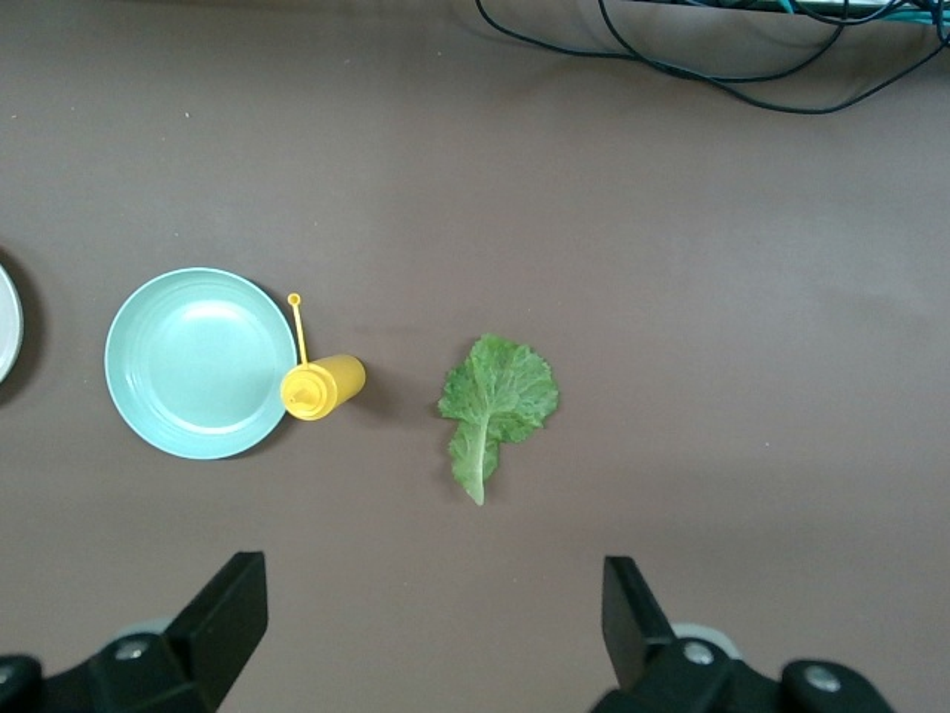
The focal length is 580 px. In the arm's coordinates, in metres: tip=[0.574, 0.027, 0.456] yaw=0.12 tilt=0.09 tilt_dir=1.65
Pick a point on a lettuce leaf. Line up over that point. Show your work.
Lettuce leaf: pixel (499, 394)
Spot straight below the gripper: (463, 405)
Gap right in the picture ≈ 0.038 m
Gap up in the picture ≈ 0.012 m
Picture right, in the arm's axes = (cos(yaw), sin(yaw)) = (cos(0.12), sin(0.12)) = (0.993, 0.120)
Picture up, in the arm's axes = (-sin(yaw), cos(yaw)) = (-0.120, 0.993)
Move = gap right * picture right + gap up * picture up = 0.038 * (0.993, 0.120) + 0.012 * (-0.120, 0.993) = (0.036, 0.016) m
Goal = tip + move = (0.574, 0.027) + (0.036, 0.016) = (0.610, 0.043) m
Distance to move = sqrt(0.036^2 + 0.016^2) = 0.039 m
Already lined up (within 0.02 m)? 0.039 >= 0.02, so no
